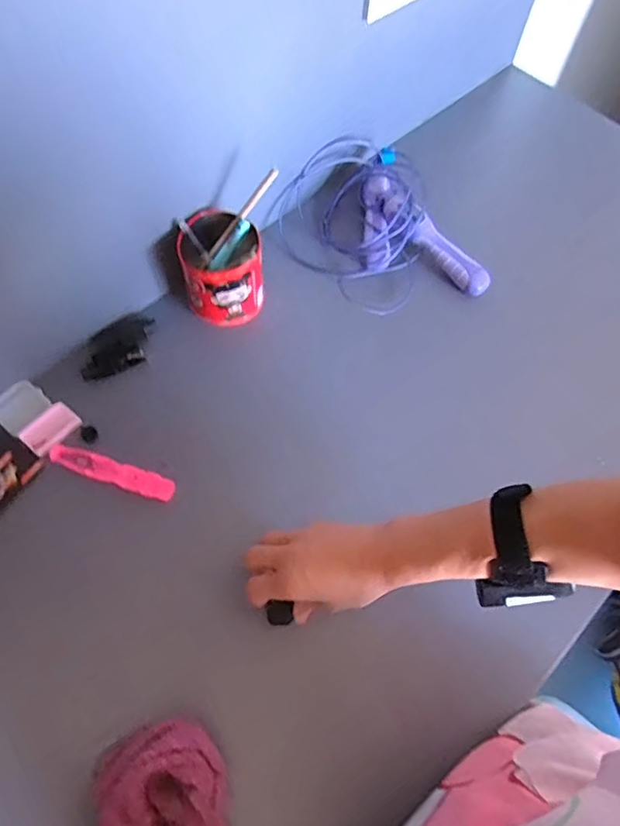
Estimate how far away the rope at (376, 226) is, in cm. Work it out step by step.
Endpoints: (348, 136), (472, 298)
True size: about 24.9 cm
Apparent size = sqrt((472 - 348)^2 + (298 - 136)^2) = 204 px
Focal length: about 570 px
Depth = focal length * true size / apparent size = 570 * 24.9 / 204 = 69.6 cm
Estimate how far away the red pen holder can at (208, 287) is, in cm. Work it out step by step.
Endpoints: (218, 209), (218, 326)
True size: about 13.0 cm
Apparent size = 326 - 209 = 117 px
Depth = focal length * true size / apparent size = 570 * 13.0 / 117 = 63.3 cm
